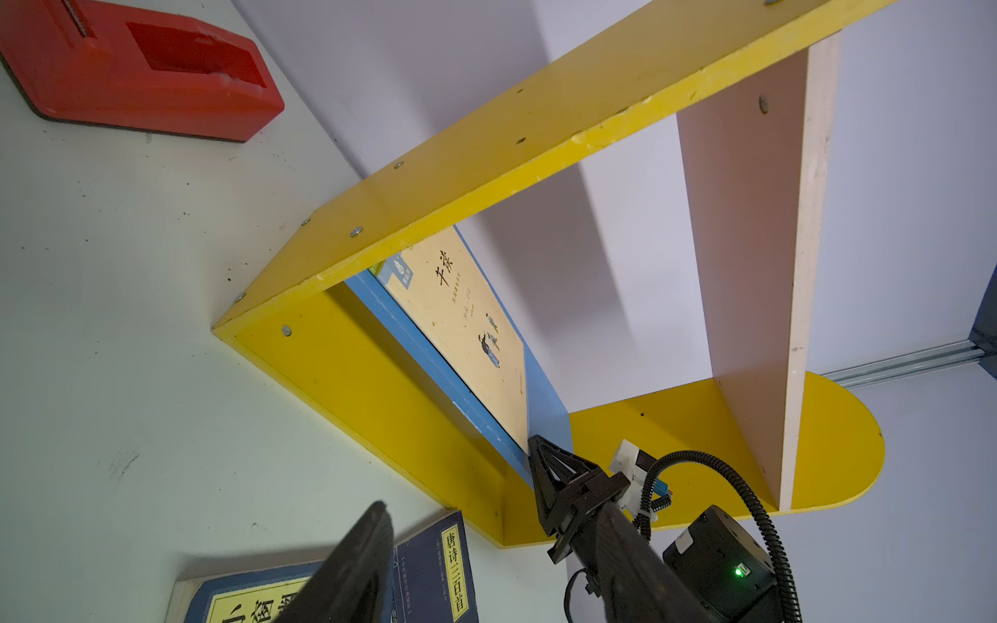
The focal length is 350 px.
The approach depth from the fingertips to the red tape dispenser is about 19.3 cm.
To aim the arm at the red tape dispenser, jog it 23.6 cm left and 12.2 cm up.
